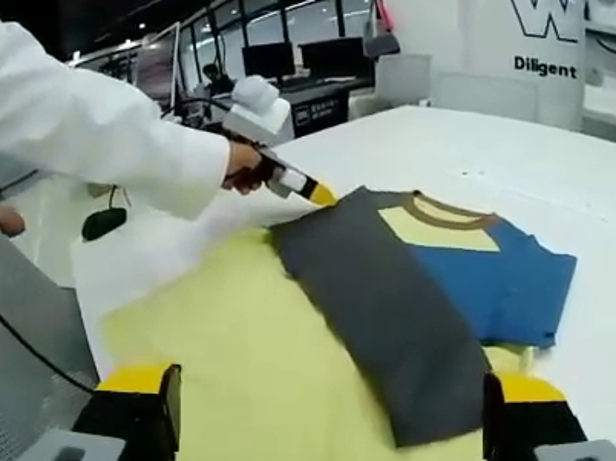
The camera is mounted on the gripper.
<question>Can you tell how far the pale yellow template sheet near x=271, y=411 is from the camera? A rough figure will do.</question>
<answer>about 20cm</answer>
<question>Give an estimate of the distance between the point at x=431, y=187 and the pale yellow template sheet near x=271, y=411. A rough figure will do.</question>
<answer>about 40cm</answer>
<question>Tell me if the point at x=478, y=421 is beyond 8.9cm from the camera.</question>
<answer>yes</answer>
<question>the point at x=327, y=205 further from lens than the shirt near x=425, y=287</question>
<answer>yes</answer>
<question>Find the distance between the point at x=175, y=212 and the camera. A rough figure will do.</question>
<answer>about 35cm</answer>
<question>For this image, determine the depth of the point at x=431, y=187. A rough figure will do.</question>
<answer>about 48cm</answer>
